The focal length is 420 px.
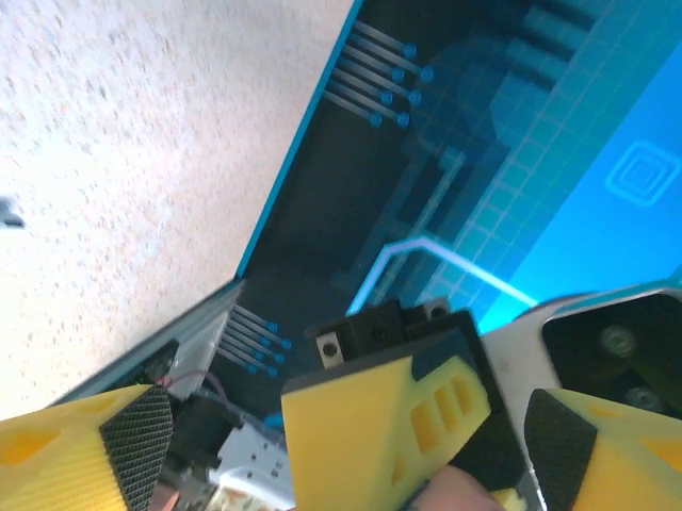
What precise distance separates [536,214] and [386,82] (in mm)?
310

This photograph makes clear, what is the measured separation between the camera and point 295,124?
0.60m

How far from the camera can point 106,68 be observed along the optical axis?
0.24 metres

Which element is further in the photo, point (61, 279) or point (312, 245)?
point (312, 245)

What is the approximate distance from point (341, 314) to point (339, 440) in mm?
677

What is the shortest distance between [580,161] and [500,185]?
11.6 cm

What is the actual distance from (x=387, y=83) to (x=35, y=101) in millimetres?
520

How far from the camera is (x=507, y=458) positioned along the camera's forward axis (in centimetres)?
12.4

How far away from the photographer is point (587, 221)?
62.7 centimetres

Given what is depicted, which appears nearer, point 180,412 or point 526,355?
point 526,355

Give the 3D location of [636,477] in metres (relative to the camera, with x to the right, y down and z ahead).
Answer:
(0.043, 0.033, 0.060)

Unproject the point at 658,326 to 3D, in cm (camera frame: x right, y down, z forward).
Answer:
(8.8, 2.0, 11.4)

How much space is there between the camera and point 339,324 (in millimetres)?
164

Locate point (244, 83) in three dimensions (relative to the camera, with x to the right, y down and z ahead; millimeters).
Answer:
(-93, -166, 399)

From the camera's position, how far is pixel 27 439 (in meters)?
0.07

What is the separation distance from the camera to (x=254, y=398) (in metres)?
0.86

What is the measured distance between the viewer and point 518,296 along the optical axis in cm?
68.1

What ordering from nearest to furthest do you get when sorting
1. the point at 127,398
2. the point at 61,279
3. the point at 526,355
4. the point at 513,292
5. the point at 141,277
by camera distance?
the point at 127,398 < the point at 526,355 < the point at 61,279 < the point at 141,277 < the point at 513,292

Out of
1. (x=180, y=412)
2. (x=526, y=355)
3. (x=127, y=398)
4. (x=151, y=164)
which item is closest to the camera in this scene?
(x=127, y=398)

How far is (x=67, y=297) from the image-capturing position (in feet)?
1.03

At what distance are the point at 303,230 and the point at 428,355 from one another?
2.094 ft

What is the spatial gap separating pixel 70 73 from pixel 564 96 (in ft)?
2.00

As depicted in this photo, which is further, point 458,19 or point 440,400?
point 458,19
